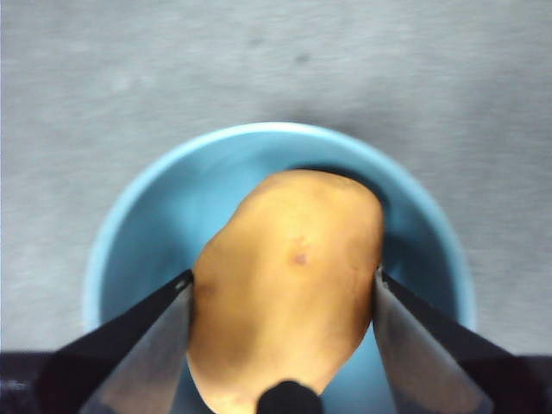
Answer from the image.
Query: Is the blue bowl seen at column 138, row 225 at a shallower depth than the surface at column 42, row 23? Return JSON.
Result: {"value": true}
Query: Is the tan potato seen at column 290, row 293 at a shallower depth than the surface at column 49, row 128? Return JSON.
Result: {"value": true}
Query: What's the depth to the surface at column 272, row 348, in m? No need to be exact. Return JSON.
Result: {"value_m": 0.11}
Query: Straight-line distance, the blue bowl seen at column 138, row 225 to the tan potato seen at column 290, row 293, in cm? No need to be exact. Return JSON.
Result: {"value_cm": 6}
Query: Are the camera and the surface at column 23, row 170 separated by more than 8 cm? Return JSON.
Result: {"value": true}
